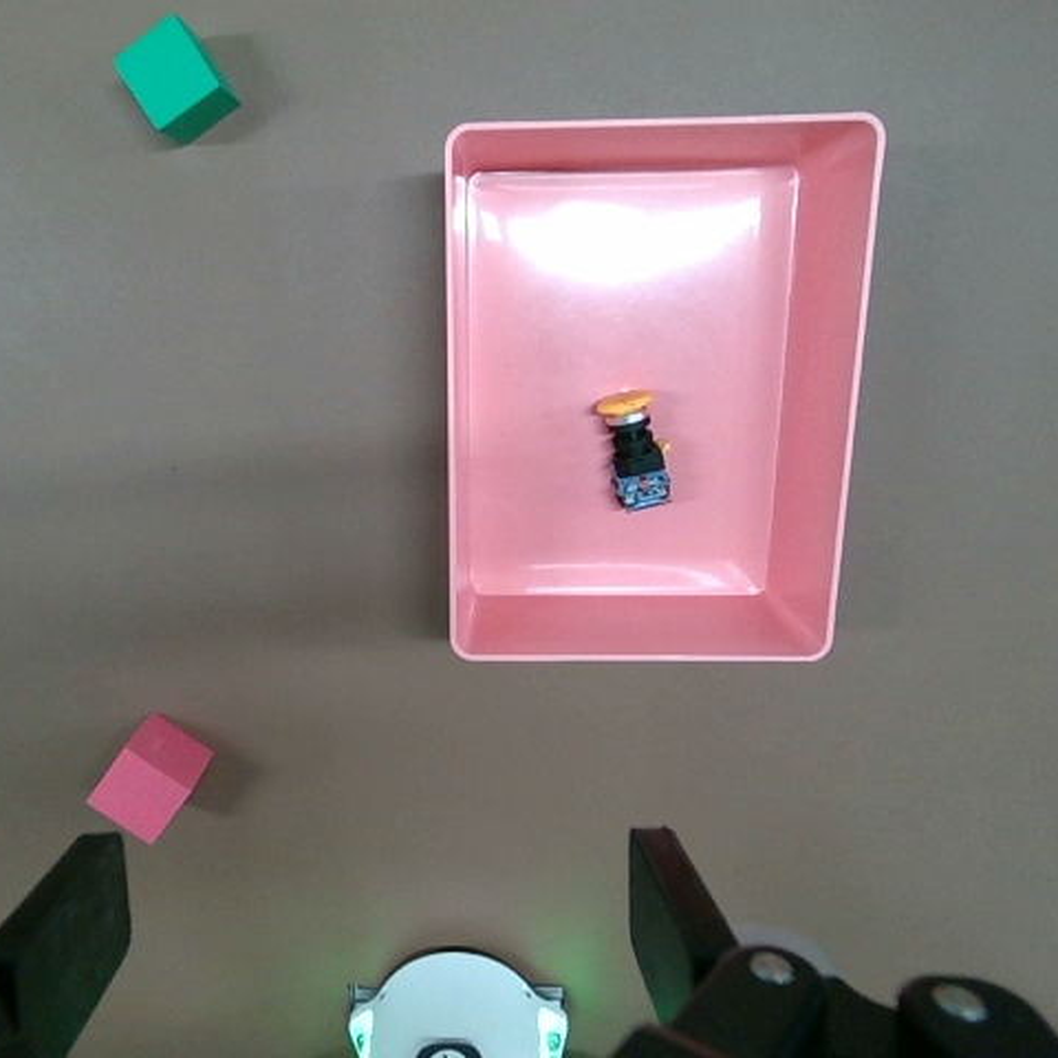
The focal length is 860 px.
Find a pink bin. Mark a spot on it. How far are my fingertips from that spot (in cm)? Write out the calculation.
Where the fingertips would meet: at (378, 843), depth ≈ 16.4 cm
Pink bin: at (682, 263), depth ≈ 57.3 cm
Ahead = object depth - fingertip depth = 57.3 - 16.4 = 40.9 cm
Right of the fingertips ≈ 17.7 cm
Down from the fingertips ≈ -24.1 cm
Total distance = √(ahead² + right² + down²) = √(40.9² + 17.7² + (-24.1)²) = 50.7 cm
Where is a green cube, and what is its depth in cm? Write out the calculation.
Position in the image: (168, 67)
Edges: (142, 105), (208, 58)
Apparent size = √((208 - 142)² + (105 - 58)²) = 81 px
Physical size ≈ 5.0 cm
Distance from the camera = focal length × physical size / apparent size = 860 × 5.0 / 81 = 53.1 cm
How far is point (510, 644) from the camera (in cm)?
56.7
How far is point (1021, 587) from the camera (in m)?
0.62
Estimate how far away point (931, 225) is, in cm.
55.9
